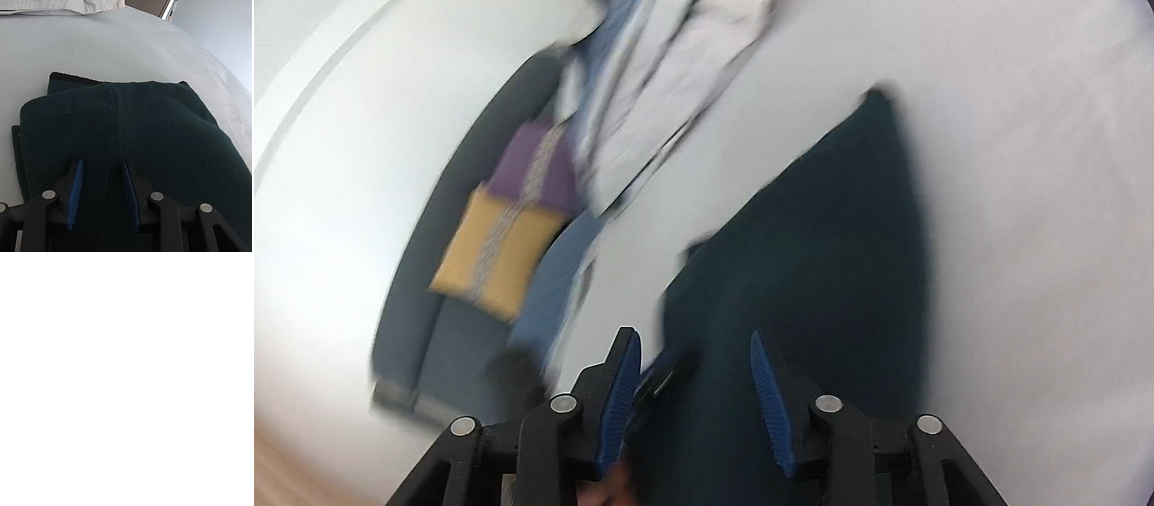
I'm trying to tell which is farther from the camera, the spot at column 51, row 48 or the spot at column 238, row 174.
spot at column 51, row 48
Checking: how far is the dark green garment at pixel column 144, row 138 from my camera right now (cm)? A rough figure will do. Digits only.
14
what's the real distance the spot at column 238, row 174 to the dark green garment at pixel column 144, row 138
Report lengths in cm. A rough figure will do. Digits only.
12
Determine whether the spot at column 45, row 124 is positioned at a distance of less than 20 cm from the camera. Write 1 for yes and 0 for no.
1
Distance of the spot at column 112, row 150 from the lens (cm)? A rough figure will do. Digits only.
12
